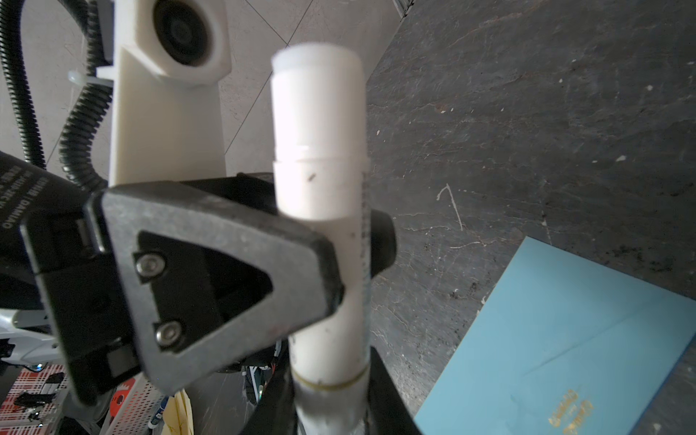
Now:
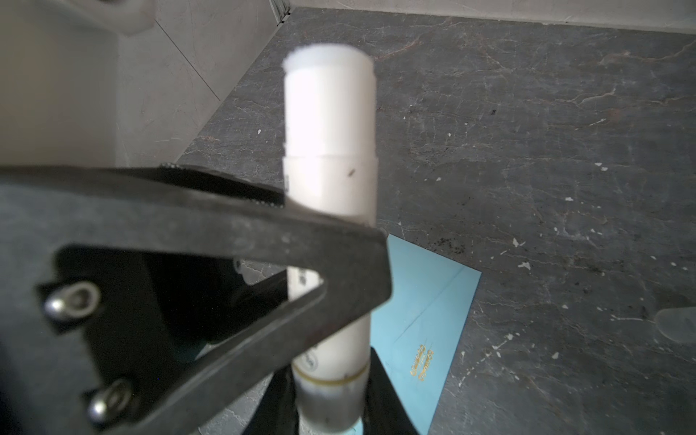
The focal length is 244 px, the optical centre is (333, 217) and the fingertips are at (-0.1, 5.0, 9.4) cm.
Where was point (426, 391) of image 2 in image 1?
out of view
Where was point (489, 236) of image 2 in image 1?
out of view
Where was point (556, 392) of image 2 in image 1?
out of view
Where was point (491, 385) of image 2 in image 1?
out of view
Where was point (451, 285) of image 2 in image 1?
[639, 317]
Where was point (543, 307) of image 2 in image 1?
out of view
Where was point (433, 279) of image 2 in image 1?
[602, 303]
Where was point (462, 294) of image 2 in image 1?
[663, 335]
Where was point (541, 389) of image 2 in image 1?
out of view
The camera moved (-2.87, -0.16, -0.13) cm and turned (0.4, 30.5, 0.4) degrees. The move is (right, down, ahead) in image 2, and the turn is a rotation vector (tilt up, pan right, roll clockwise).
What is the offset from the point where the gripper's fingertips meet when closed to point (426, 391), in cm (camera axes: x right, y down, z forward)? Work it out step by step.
Same point in image 1: out of view, so can't triangulate
Estimated depth: about 24.6 cm
Right of the camera: about 9.5 cm
Down from the camera: about 16.5 cm
From the fingertips = (right, down, depth) - fingertips = (9.5, 16.5, 24.6) - (-0.1, 5.0, 9.4) = (9.6, 11.5, 15.2) cm
Between the fingers? no
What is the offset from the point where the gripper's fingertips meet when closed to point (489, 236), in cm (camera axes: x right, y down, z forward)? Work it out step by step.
Same point in image 1: out of view, so can't triangulate
Estimated depth: about 28.4 cm
Right of the camera: about 18.4 cm
Down from the camera: about 2.1 cm
From the fingertips = (right, down, depth) - fingertips = (18.4, 2.1, 28.4) - (-0.1, 5.0, 9.4) = (18.5, -2.9, 19.0) cm
Between the fingers? no
